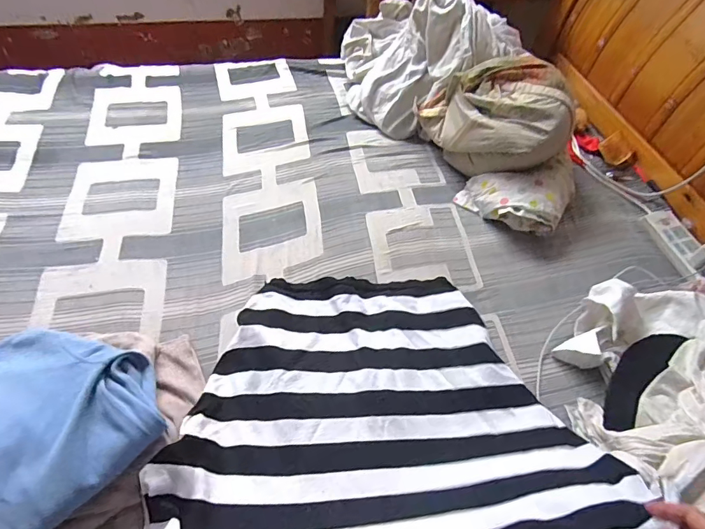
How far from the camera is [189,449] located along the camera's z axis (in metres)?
0.62

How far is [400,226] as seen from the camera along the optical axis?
96.7 cm

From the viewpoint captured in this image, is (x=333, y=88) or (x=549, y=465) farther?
(x=333, y=88)

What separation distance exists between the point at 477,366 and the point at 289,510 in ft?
1.25

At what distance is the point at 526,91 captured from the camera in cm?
97.0

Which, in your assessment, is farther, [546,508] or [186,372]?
[186,372]

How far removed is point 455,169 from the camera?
111.4 cm

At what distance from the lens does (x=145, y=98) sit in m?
1.21

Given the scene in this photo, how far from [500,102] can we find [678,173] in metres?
0.53

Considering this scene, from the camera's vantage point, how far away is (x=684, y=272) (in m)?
0.96

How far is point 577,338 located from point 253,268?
2.084 feet

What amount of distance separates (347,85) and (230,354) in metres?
0.90

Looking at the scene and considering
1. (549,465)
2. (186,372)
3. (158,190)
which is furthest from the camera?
(158,190)

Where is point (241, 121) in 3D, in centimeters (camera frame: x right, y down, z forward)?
(-29.8, -38.3, 117.2)

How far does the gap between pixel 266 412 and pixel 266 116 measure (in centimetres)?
82.0

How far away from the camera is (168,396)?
0.69 meters

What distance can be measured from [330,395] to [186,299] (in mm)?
336

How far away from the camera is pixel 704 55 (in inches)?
38.33

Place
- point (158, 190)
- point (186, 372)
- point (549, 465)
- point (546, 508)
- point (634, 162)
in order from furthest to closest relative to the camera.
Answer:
point (634, 162), point (158, 190), point (186, 372), point (549, 465), point (546, 508)

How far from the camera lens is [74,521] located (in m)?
0.57

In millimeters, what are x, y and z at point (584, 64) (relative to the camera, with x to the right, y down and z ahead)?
(704, -603, 1309)

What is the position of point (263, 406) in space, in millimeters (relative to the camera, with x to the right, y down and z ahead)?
(-145, 233, 700)

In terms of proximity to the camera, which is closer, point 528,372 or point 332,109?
point 528,372
